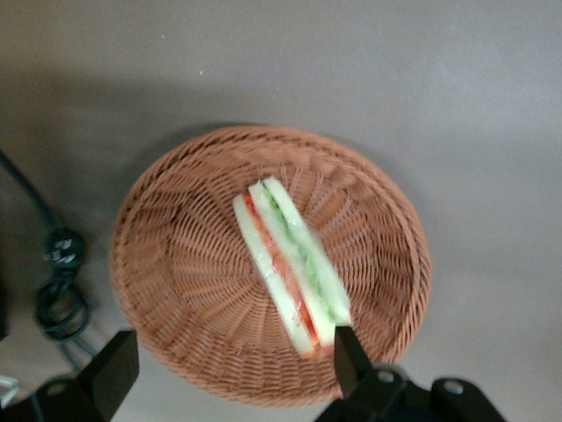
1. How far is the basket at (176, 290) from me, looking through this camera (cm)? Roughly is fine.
Somewhere near 37 cm.
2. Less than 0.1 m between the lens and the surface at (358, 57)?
no
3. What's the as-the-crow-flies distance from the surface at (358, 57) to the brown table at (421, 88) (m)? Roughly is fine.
roughly 0.06 m
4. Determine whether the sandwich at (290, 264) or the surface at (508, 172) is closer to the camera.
The sandwich at (290, 264) is nearer.
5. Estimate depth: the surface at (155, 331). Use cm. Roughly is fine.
35 cm or so.
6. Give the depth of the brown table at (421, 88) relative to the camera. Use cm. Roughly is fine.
Somewhere near 29 cm.
